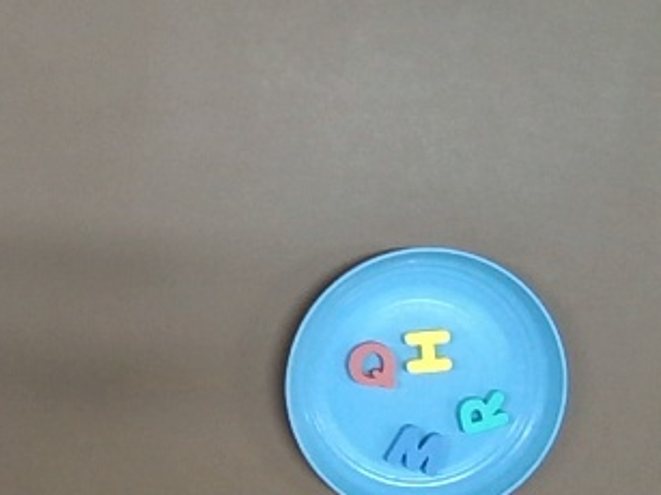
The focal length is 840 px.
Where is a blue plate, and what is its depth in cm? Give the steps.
Position in the image: (425, 373)
Edge pixels: (287, 384), (567, 384)
Size in the image = 567 - 287 = 280 px
Physical size: about 19.6 cm
Depth = focal length * physical size / size in the image = 840 * 19.6 / 280 = 58.8 cm
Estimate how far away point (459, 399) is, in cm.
60.3
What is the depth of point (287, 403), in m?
0.59
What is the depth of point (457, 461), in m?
0.61
